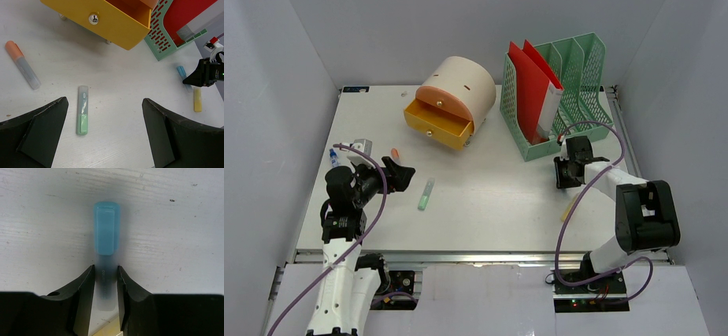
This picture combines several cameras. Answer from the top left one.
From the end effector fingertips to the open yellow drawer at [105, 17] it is 19 centimetres.
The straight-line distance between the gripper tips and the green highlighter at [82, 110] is 19 centimetres.
